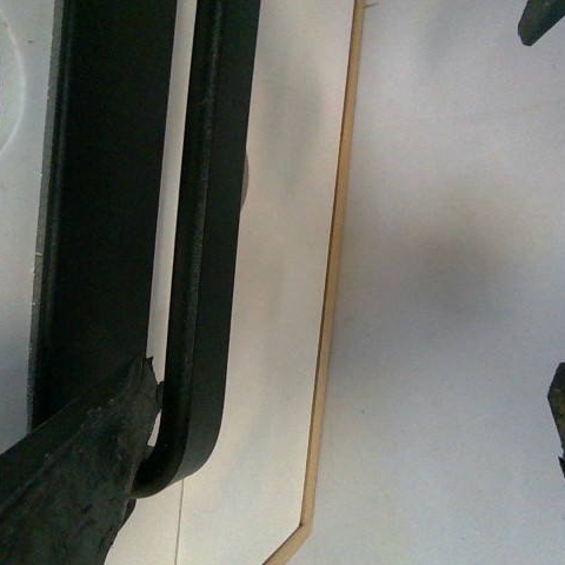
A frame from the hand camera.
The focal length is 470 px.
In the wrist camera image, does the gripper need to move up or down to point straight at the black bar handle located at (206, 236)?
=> up
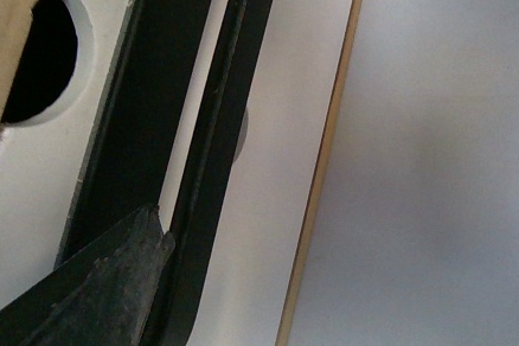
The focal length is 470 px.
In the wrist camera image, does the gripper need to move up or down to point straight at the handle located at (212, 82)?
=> up
